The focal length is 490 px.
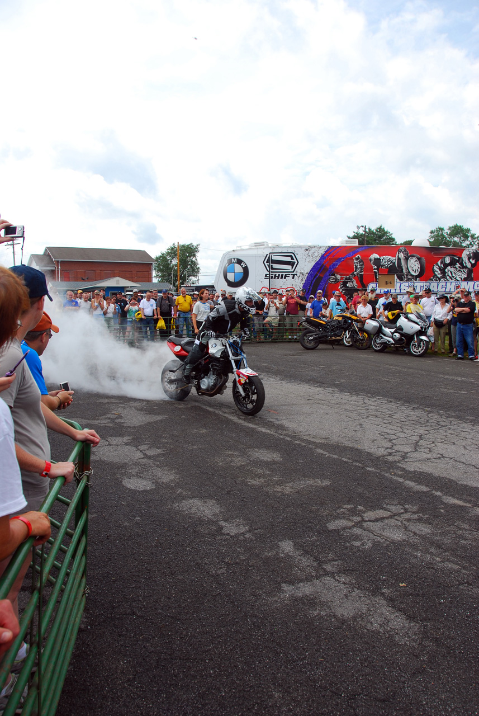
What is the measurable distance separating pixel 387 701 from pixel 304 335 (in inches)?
582

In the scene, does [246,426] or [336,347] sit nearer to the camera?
[246,426]

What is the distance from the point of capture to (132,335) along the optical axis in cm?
1492

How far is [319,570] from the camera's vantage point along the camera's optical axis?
3121 mm

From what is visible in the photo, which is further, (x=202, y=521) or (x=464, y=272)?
(x=464, y=272)

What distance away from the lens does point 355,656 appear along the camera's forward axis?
2383 millimetres

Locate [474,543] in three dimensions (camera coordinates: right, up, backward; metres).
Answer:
(1.67, -1.32, -3.49)

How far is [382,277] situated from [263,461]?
1765 cm

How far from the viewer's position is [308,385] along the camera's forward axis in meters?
9.91

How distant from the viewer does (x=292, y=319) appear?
757 inches

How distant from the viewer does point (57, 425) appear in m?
2.43

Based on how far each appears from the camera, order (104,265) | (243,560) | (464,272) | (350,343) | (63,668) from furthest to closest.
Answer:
(104,265)
(464,272)
(350,343)
(243,560)
(63,668)

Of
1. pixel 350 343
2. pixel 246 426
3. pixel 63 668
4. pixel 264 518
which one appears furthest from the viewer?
pixel 350 343

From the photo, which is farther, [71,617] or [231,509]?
[231,509]

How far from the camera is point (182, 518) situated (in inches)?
152

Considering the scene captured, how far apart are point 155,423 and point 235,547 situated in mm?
3618

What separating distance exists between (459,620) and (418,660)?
44cm

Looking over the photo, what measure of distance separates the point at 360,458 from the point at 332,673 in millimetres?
3248

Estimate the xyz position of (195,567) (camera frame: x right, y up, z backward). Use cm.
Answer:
(-28, -135, -315)

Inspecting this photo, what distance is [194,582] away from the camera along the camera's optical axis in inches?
117

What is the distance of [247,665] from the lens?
7.57ft

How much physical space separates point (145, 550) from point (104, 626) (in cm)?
79

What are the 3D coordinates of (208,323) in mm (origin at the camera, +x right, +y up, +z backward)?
(-478, 534, -7609)
